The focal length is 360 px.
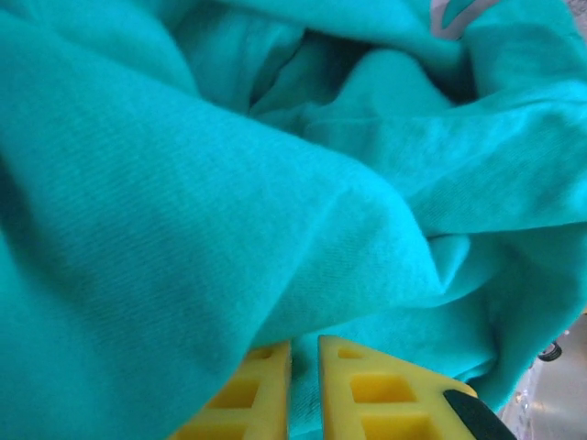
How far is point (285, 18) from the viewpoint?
0.298 feet

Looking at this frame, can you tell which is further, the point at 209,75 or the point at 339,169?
the point at 209,75

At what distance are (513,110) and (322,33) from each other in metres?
0.053

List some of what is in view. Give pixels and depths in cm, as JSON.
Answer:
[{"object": "t-shirt", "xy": [275, 183], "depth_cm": 6.0}]

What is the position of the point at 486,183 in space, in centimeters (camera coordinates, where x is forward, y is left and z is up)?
(8.8, -4.6, 0.9)

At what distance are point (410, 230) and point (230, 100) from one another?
0.059 meters

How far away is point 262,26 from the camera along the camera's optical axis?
9.2 centimetres

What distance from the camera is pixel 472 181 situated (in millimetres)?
88

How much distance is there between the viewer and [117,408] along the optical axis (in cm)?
5.6

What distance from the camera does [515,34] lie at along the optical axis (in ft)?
0.350

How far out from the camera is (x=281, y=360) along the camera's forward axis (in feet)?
0.246

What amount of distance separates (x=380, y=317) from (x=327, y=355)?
1.46 inches

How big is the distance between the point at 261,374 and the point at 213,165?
0.136 ft

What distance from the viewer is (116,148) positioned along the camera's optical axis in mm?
54

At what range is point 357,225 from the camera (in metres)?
0.065

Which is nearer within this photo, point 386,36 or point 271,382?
point 271,382

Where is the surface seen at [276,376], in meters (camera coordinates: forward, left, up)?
(0.069, 0.004, -0.030)

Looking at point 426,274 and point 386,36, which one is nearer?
point 426,274
